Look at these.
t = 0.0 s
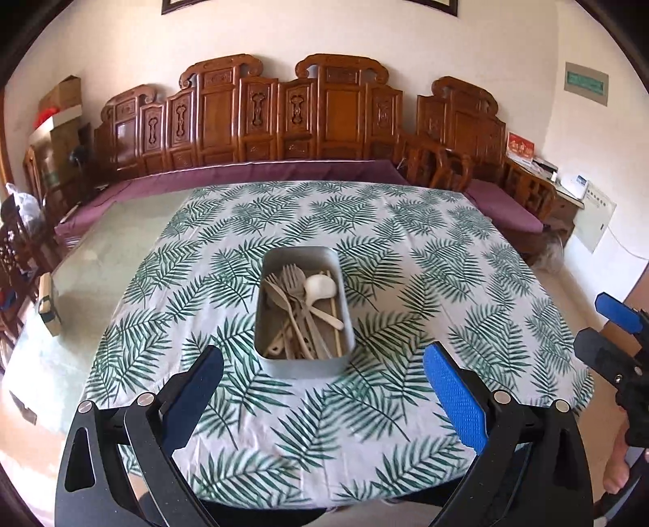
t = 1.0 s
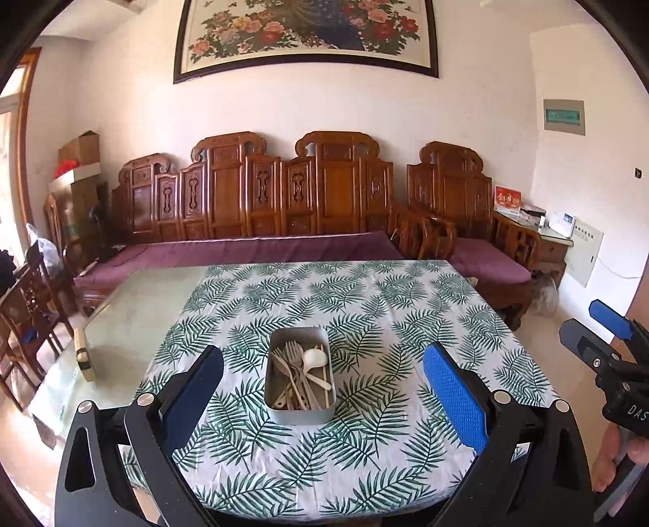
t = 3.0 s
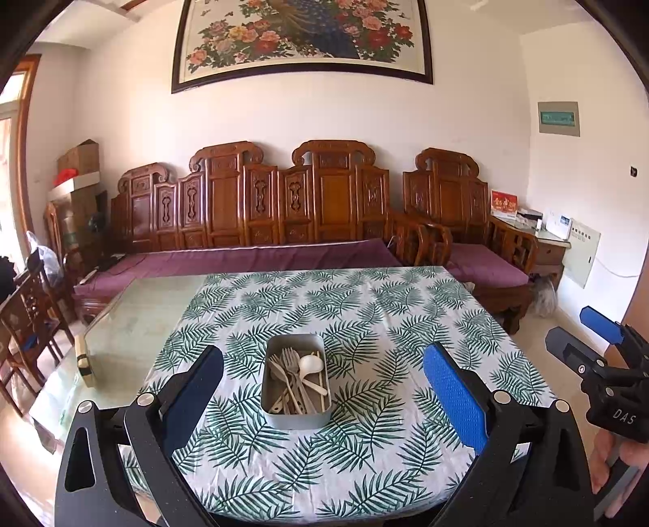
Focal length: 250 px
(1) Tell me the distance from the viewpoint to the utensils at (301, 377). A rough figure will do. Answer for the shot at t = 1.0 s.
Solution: approx. 46 cm
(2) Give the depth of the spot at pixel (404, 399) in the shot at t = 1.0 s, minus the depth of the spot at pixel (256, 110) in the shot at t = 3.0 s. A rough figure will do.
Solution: -88 cm
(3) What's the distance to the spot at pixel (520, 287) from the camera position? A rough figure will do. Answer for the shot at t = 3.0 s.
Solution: approx. 108 cm
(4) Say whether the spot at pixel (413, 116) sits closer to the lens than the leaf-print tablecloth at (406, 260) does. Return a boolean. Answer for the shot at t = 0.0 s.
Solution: false
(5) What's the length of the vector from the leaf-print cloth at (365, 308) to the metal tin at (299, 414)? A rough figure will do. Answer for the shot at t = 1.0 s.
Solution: approx. 38 cm
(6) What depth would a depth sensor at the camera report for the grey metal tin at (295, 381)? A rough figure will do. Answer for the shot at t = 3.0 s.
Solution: approx. 47 cm
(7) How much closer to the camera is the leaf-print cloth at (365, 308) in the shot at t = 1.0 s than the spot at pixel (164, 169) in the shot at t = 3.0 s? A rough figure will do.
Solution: 69 cm
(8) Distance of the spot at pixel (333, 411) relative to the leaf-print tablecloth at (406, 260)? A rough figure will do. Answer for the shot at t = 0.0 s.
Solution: approx. 34 cm
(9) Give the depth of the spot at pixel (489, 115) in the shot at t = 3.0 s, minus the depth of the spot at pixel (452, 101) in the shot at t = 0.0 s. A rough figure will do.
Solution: 20 cm
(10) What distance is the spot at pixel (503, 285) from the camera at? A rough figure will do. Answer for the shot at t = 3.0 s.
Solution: approx. 107 cm
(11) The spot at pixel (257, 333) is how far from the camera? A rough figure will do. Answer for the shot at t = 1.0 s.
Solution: approx. 59 cm
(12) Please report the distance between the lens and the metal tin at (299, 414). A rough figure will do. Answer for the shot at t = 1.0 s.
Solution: approx. 36 cm
